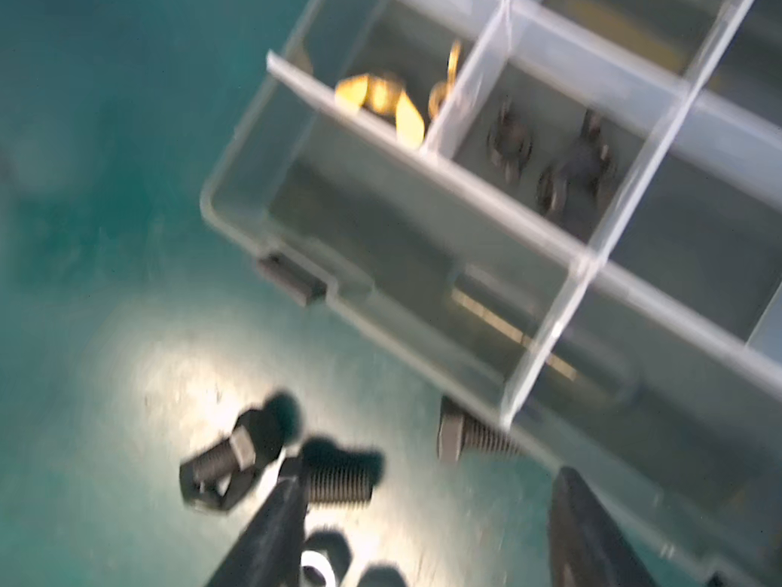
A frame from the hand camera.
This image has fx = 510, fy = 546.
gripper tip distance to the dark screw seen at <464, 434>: 12 centimeters
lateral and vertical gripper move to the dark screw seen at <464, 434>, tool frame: right by 2 centimeters; down by 7 centimeters
